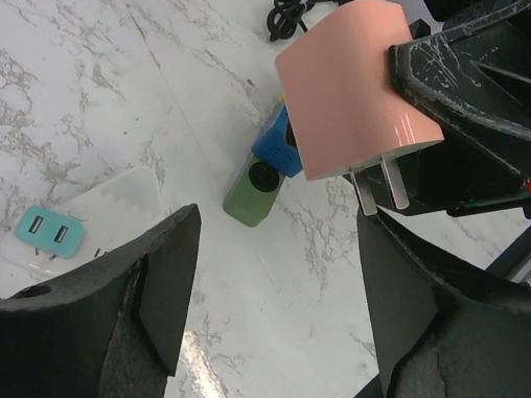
Which has fewer pixel columns between it and the image's right edge: the green socket block located at 256,194 or the plug?
the plug

Reading the image from left to right, which do you come to first, the green socket block located at 256,194 or the plug?
the green socket block

A caption banner slides in from one edge of the photo. From which edge, top or bottom, must it come to cover the green socket block located at 256,194 before the plug?
bottom

Taking image rows numbered from the top, is the row of the teal two-port adapter minus the row of the plug positive or negative?
positive

